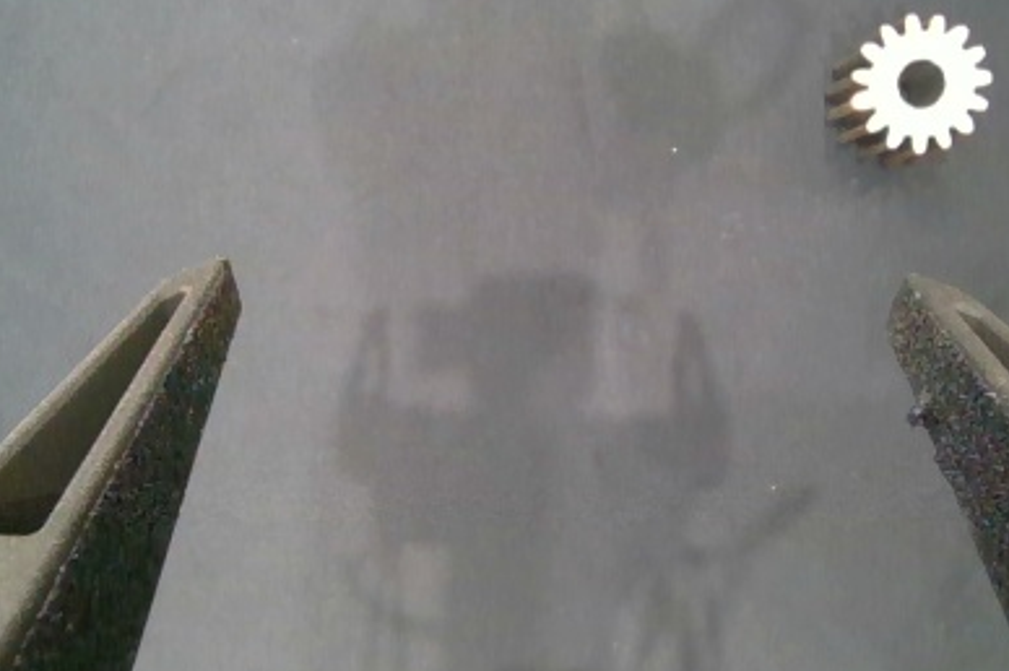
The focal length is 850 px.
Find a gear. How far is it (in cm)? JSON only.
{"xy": [906, 100], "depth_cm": 27.3}
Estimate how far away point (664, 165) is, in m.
0.286
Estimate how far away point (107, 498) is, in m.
0.082
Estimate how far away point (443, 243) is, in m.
0.291
